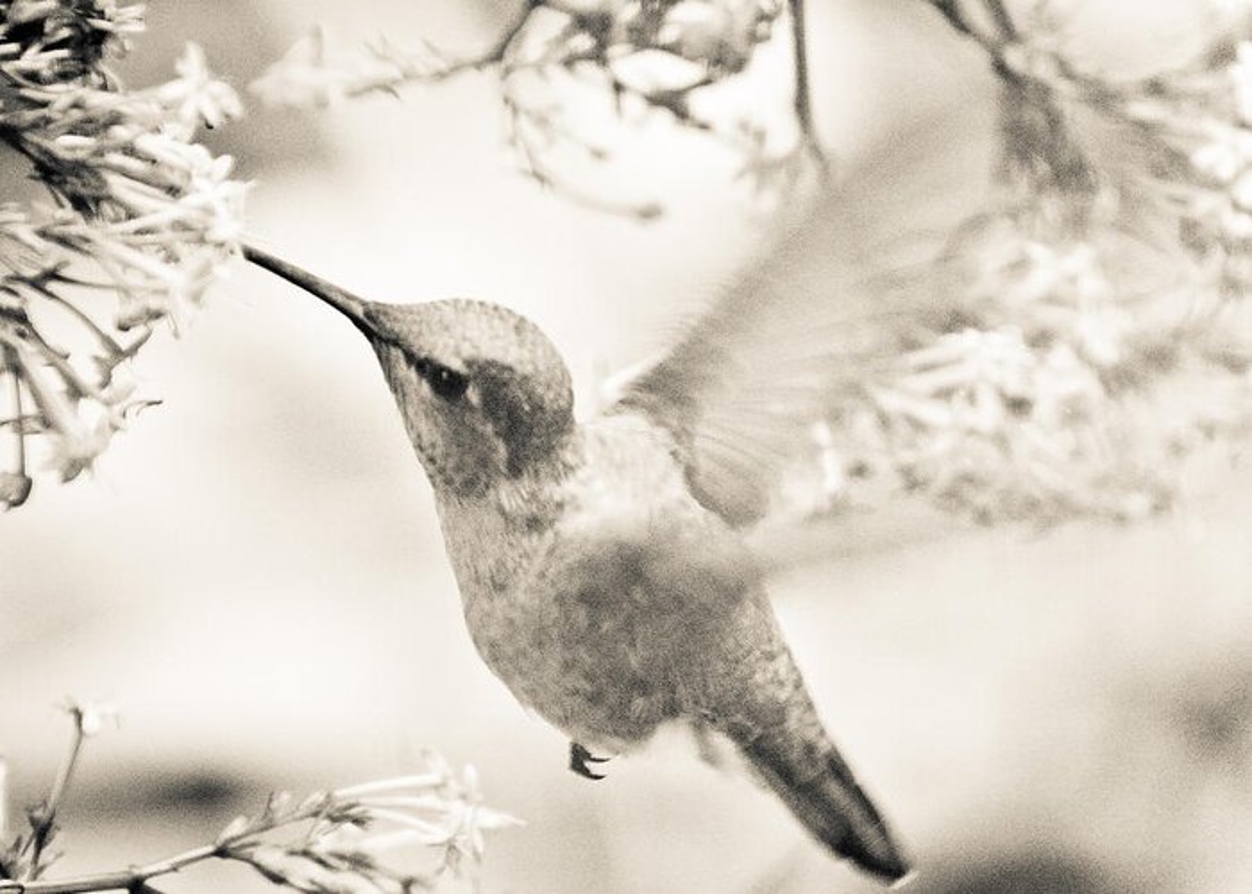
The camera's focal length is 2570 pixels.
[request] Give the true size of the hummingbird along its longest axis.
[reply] 3.5 inches
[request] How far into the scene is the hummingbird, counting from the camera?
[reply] 10.1 inches
